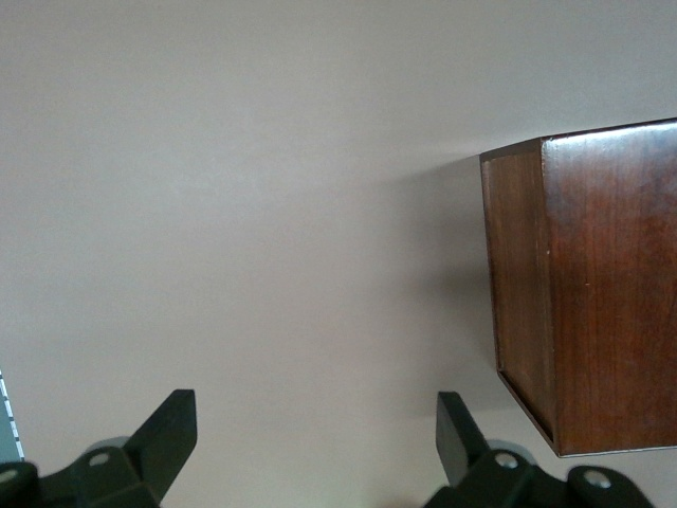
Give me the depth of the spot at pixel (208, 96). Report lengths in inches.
23.8 in.
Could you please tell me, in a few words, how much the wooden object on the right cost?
Can't tell from the photo.
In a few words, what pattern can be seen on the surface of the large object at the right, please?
Streaky wood grain
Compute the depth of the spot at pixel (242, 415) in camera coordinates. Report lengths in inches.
27.1 in.
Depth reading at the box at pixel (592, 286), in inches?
16.2 in.
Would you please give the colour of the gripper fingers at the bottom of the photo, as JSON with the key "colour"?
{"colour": "black"}
